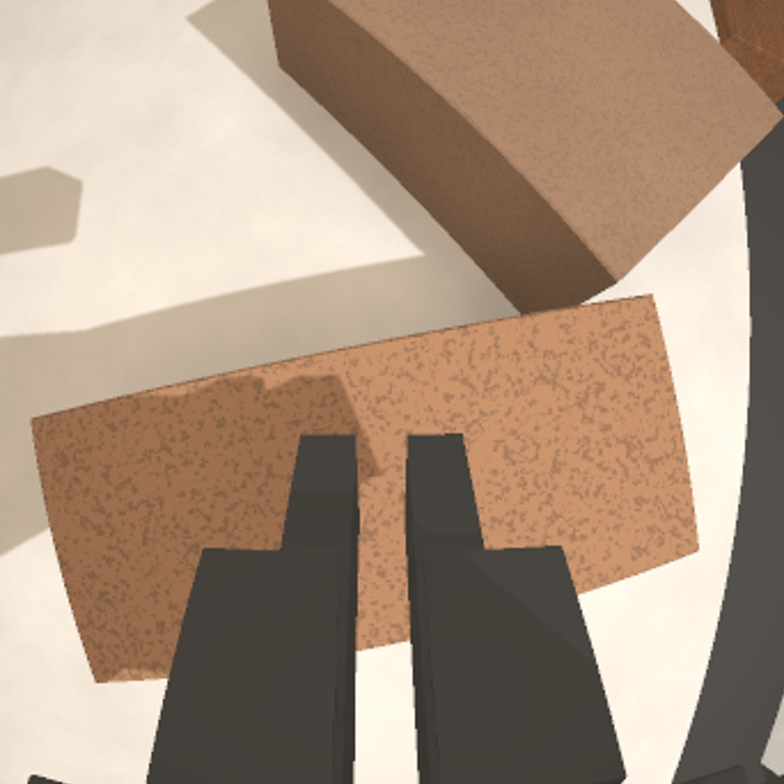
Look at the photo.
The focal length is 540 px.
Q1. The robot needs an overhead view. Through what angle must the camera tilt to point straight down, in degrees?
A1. Approx. 6 deg.

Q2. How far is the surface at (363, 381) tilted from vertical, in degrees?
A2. Approx. 90 deg.

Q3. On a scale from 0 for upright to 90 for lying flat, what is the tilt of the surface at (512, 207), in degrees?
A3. Approx. 0 deg.

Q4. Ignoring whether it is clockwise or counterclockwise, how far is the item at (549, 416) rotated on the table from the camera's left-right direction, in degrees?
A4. Approx. 12 deg.

